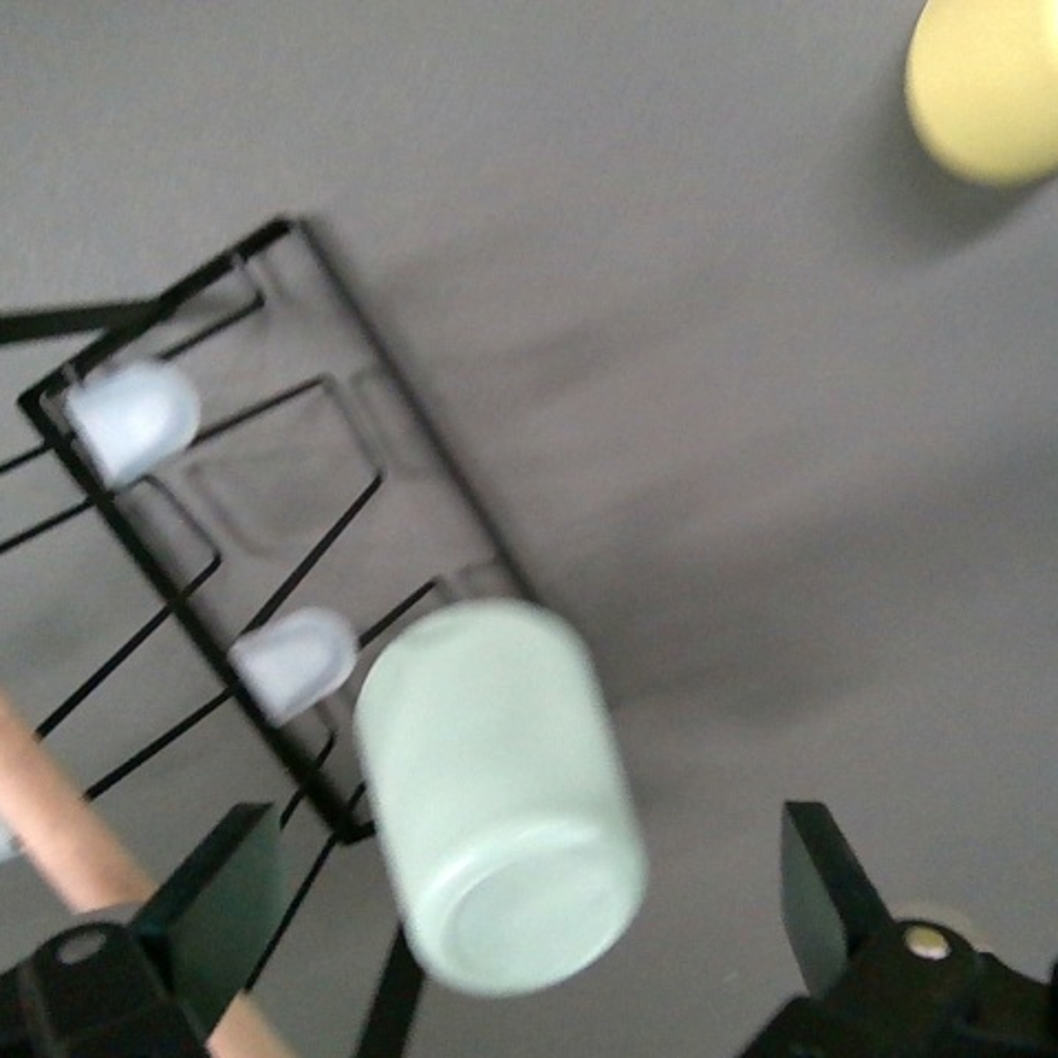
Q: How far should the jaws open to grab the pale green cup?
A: 6.0 cm.
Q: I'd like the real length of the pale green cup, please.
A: 9.5 cm.
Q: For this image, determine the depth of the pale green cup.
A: 18.5 cm.
